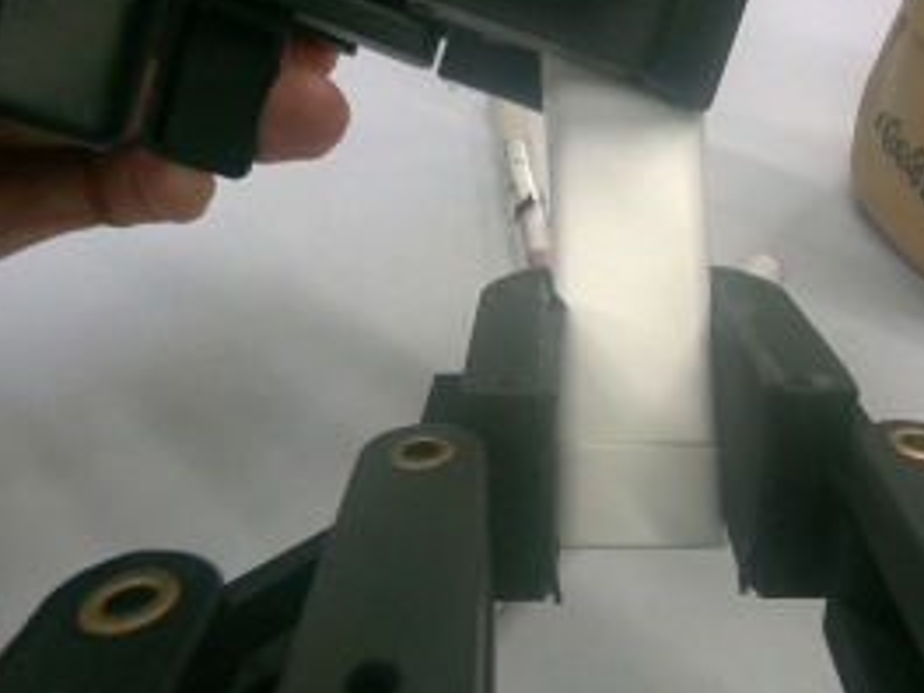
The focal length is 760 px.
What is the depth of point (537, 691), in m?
0.142
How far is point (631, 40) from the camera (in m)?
0.092
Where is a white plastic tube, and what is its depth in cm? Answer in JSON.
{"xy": [638, 453], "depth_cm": 8.9}
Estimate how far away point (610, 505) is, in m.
0.087
